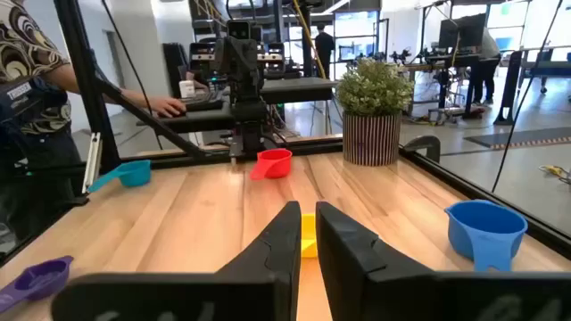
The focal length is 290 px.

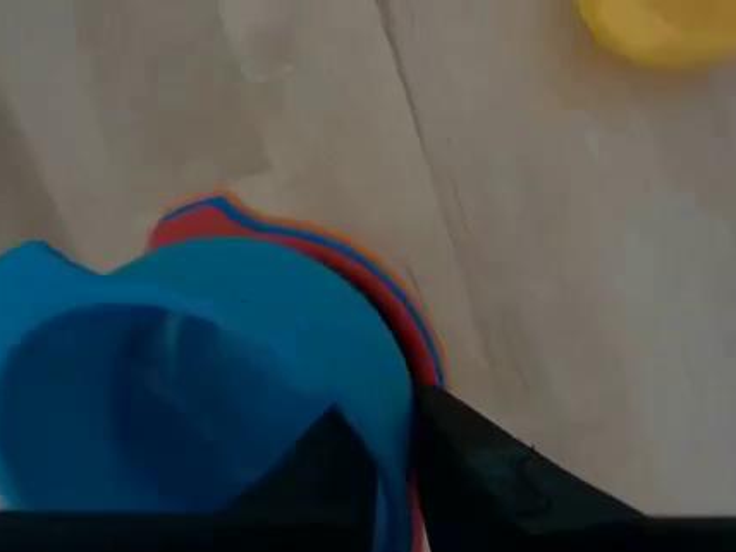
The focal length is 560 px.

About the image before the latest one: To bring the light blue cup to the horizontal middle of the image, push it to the left.
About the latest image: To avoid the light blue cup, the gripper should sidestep right.
